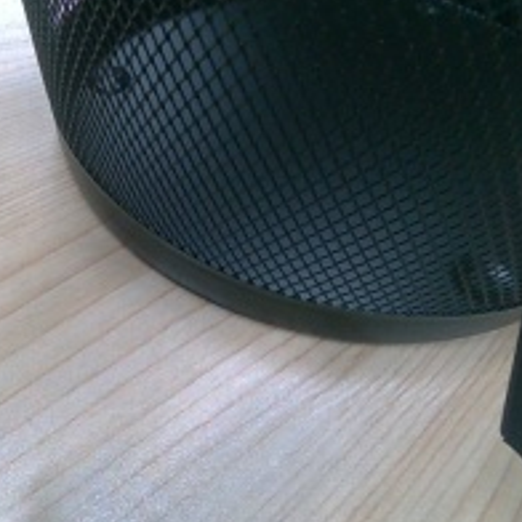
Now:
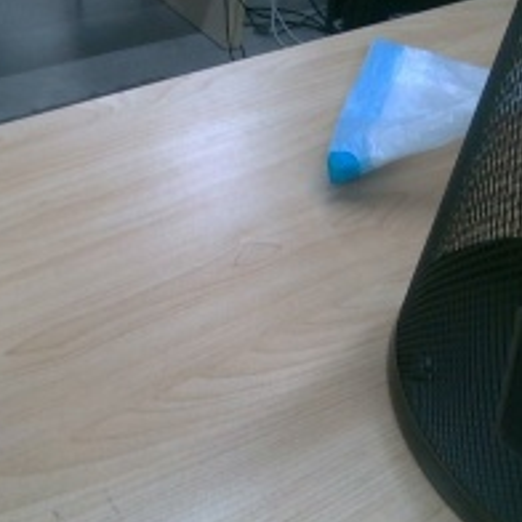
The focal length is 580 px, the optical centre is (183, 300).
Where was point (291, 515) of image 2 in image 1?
out of view
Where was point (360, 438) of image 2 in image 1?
[5, 160]
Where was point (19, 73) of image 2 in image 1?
out of view
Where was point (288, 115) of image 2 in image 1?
out of view
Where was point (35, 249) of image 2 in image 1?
out of view
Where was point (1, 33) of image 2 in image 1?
out of view
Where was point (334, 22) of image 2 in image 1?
out of view
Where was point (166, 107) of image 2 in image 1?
out of view
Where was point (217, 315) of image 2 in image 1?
out of view
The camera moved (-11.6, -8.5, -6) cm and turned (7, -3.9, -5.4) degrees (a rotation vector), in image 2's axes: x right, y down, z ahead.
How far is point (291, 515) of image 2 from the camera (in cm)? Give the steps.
Match in image 1: out of view, so can't triangulate
Depth: about 22.4 cm
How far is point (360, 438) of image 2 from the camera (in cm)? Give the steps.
Match in image 1: (5, 160)
Lens distortion: small
Without the rotation = (5, 160) rotated by (-7, 3.9, 5.4) degrees = (61, 221)
Shift in x = 61 - 360 = -299 px
Pixels from centre = 61 - 183 = -122 px
Depth = (focal length * move right - pixels from centre * move ahead) / shift = (580 * (-11.6) - (-122) * (-6)) / (-299) = (-6728 - 732) / (-299) = -7460 / (-299) = 24.9 cm
